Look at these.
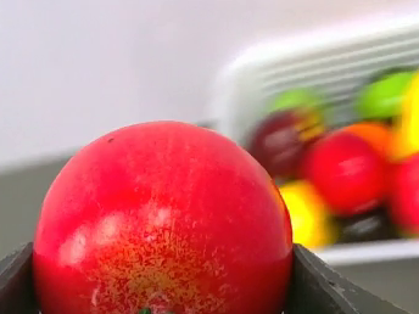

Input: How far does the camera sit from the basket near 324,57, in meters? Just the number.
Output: 0.554
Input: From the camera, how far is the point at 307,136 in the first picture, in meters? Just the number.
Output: 0.470
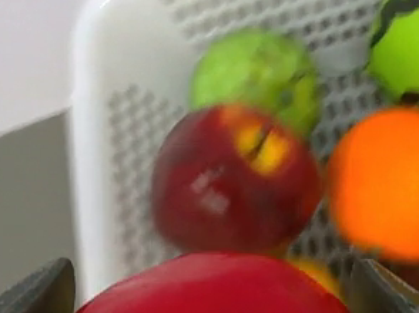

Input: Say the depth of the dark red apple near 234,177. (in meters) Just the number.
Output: 0.229
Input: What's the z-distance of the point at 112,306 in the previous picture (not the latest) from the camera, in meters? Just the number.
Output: 0.107
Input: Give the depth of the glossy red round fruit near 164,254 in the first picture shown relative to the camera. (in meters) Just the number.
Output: 0.107
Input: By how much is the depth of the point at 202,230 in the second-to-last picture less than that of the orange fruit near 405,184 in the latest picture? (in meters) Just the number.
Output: 0.131
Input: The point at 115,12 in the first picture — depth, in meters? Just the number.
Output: 0.517
